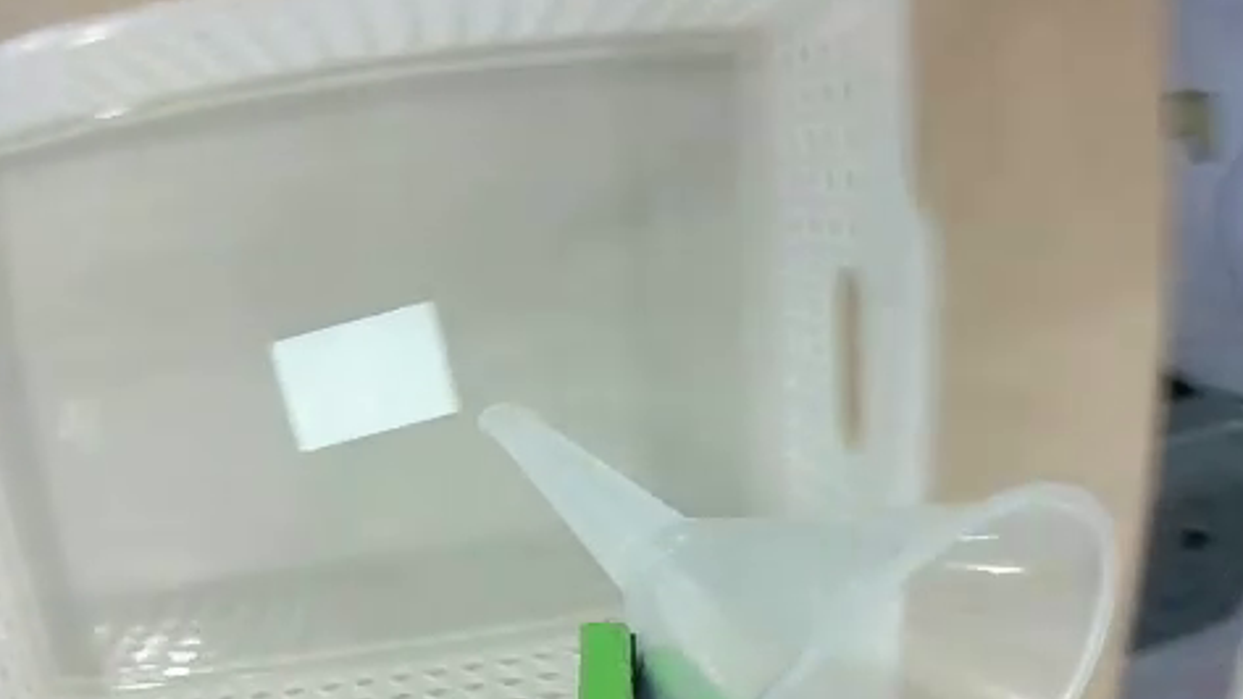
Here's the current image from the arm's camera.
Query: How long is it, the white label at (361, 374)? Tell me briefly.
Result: Best guess, 53 mm.
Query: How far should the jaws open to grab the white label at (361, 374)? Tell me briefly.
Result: It's about 36 mm across.
